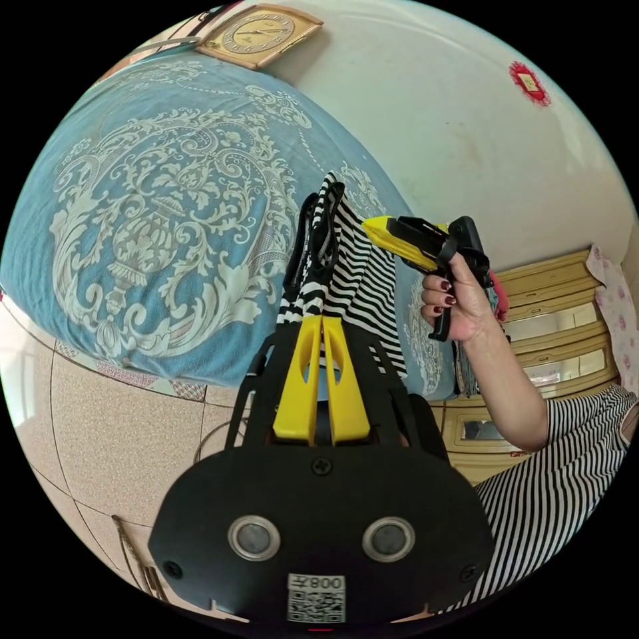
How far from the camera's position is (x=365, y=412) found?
6.8 cm

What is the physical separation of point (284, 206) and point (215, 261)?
169 mm

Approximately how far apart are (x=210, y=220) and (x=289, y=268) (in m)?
0.12

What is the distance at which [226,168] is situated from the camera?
209 millimetres

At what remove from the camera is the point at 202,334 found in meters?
0.16

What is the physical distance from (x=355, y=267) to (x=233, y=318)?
0.27 m

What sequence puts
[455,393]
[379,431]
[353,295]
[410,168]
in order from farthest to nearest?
1. [455,393]
2. [410,168]
3. [353,295]
4. [379,431]

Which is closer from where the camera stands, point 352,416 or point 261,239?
point 352,416

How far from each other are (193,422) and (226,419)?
144 mm

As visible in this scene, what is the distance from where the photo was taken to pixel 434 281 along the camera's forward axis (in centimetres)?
21.1

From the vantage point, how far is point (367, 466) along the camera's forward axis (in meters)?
0.05

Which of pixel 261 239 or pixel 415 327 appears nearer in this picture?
pixel 261 239

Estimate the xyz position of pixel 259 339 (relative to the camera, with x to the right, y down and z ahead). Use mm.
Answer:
(-71, 16, 207)

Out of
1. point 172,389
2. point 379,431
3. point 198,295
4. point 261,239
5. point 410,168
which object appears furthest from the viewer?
point 410,168

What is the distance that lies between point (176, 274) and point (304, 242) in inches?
7.62

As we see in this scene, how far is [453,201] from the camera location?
0.84 meters

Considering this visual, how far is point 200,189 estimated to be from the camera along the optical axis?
0.18m

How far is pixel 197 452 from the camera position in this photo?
1.800 feet

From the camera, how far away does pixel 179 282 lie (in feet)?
0.51

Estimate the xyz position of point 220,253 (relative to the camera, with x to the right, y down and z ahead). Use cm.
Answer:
(-12.0, -8.4, 19.4)

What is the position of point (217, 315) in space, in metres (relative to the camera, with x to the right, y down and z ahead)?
(-0.109, -0.010, 0.179)

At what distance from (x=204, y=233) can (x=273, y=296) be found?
11.9 centimetres

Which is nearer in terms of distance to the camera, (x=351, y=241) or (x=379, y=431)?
(x=379, y=431)
